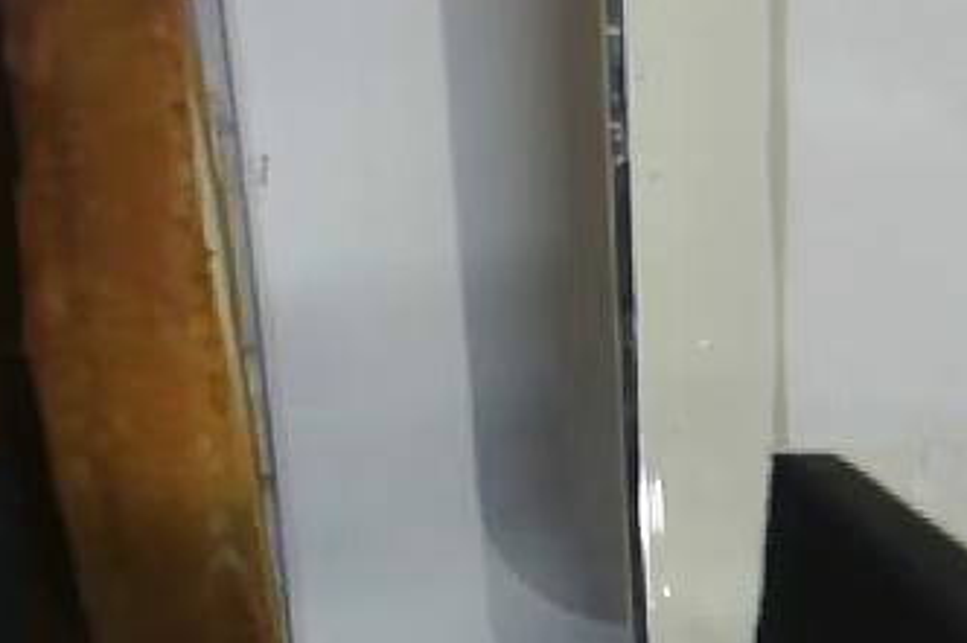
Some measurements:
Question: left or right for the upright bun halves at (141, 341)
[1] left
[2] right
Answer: [1]

